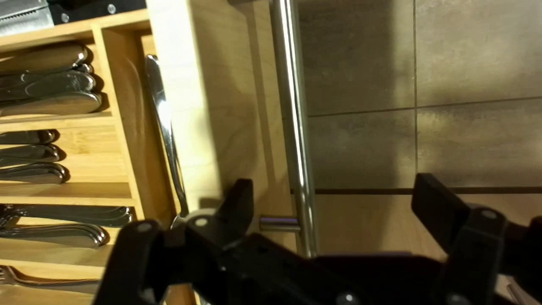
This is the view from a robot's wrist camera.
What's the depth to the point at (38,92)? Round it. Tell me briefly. The estimated depth of the point at (38,92) from the camera is 0.25 meters.
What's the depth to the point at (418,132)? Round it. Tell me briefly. The estimated depth of the point at (418,132) from the camera is 0.88 meters.
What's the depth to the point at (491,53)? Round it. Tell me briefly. The estimated depth of the point at (491,53) from the camera is 0.78 meters.
